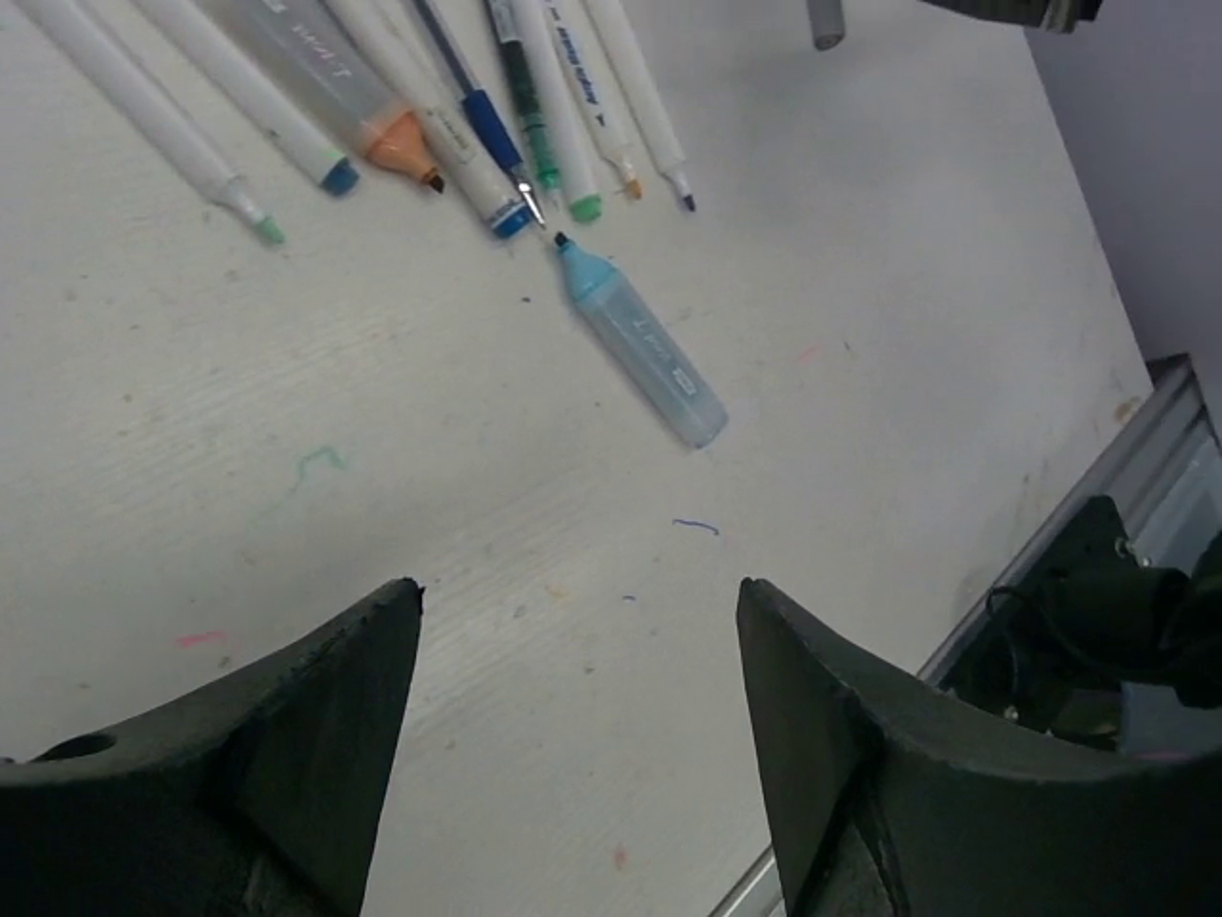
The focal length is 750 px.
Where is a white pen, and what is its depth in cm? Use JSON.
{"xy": [659, 134], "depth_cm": 32.2}
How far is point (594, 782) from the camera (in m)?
0.274
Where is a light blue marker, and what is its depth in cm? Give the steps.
Location: (604, 297)
Opposite edges: (556, 235), (713, 437)
Apparent size = √((713 - 556)² + (437 - 235)²) = 256 px
Real size ≈ 10.1 cm
Distance = focal length · real size / apparent size = 750 · 10.1 / 256 = 29.6 cm
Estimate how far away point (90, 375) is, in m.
0.204
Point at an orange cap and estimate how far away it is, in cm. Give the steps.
Location: (396, 148)
Opposite edges: (381, 167), (424, 147)
Apparent size = √((424 - 381)² + (167 - 147)²) = 47 px
Real size ≈ 1.6 cm
Distance = focal length · real size / apparent size = 750 · 1.6 / 47 = 25.5 cm
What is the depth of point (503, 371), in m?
0.273
